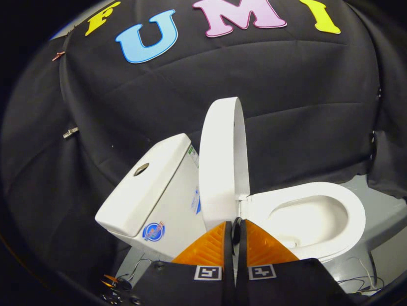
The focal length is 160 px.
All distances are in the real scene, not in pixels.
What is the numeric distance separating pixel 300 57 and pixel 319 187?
0.675 meters

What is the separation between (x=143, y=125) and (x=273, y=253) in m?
0.865

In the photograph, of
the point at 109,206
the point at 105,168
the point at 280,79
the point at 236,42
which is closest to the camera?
the point at 109,206

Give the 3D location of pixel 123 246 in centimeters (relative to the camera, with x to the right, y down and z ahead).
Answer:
(-68.6, 80.5, 94.2)

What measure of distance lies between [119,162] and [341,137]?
141.3cm

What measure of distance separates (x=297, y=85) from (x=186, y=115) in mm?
563

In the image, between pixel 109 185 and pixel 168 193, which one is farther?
pixel 109 185

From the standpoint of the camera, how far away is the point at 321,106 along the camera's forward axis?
0.632 meters

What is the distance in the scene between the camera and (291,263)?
5.7cm

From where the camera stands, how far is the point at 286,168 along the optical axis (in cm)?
86.0

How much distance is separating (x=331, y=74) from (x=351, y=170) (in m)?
0.815

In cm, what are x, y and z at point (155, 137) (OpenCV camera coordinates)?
(-26.0, -10.1, 84.8)

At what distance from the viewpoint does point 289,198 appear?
48.9 cm

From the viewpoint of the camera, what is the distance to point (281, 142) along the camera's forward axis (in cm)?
77.3

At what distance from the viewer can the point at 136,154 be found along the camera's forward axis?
3.047 feet

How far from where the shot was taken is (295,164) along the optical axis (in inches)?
32.88

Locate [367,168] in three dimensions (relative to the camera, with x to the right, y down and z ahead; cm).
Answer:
(123.3, 13.0, 73.8)

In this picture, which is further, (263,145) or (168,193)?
(263,145)

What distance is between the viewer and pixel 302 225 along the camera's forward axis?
465 millimetres

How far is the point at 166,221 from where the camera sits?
30.6 centimetres

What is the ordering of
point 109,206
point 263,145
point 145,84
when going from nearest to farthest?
point 109,206 → point 145,84 → point 263,145

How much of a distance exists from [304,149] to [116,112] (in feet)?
3.582
